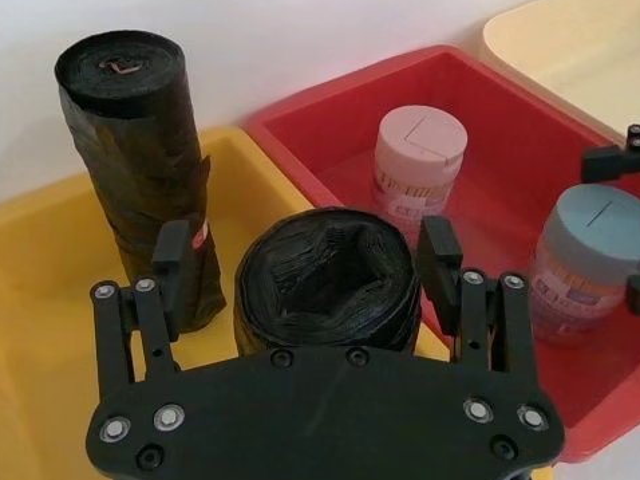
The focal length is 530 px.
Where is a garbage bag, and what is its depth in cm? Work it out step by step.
Location: (326, 284)
Endpoints: (236, 282), (415, 277)
Span in the image = sqrt((415 - 236)**2 + (282 - 277)**2) = 179 px
True span ~ 4.5 cm
Depth = focal length * true span / span in the image = 530 * 4.5 / 179 = 13.3 cm
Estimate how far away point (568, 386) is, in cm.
28.1
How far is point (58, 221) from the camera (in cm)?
28.8
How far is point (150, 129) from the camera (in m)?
0.192
